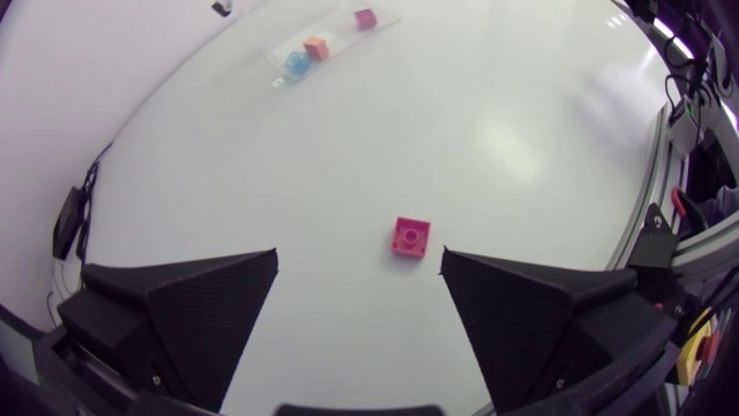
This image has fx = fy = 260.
How much distance separates the camera from the surface at (x=504, y=169)? I need it in cm. Number only. Answer: 25.6
Compute the depth of the surface at (x=381, y=53) in camera coordinates. I need it in cm. Number only. Answer: 35.9
Under 70 centimeters from the camera, the surface at (x=514, y=132)? True or false? Answer: true
